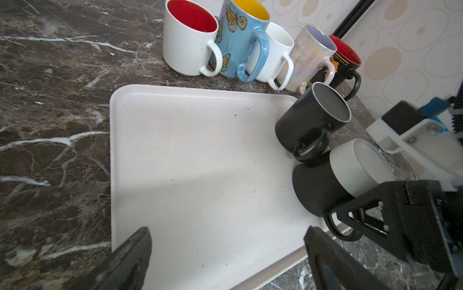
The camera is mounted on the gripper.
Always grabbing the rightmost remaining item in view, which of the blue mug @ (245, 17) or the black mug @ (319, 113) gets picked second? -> the blue mug
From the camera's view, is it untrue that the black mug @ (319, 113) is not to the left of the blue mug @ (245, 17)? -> no
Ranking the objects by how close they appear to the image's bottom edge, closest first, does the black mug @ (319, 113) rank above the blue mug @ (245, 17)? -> yes
